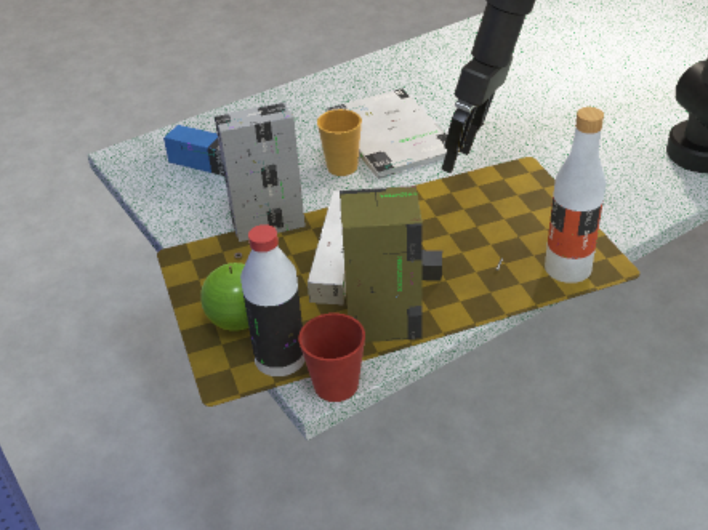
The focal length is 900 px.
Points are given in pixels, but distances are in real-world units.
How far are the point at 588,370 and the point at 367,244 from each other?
1097mm

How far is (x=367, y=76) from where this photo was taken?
1565mm

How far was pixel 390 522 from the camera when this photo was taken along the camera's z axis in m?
1.674

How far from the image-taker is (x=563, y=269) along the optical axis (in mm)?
1134

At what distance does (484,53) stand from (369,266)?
307 millimetres

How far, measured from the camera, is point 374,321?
1.059 m

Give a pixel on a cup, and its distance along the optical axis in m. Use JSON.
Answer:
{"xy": [340, 144], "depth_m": 1.299}

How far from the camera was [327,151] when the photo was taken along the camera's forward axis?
1.318m

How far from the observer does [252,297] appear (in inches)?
38.27

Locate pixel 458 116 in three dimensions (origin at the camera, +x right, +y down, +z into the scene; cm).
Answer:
(12.8, -18.2, 110.3)

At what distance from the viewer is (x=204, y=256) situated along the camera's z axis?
1.216 metres

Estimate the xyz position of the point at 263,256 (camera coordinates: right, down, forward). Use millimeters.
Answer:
(-95, -8, 950)

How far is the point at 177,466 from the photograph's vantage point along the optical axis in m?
1.793

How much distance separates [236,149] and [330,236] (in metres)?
0.165

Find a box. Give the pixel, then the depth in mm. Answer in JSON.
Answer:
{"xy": [383, 261], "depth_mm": 999}

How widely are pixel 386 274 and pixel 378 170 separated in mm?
352

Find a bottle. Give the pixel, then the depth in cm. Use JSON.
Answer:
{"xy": [273, 305], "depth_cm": 97.4}
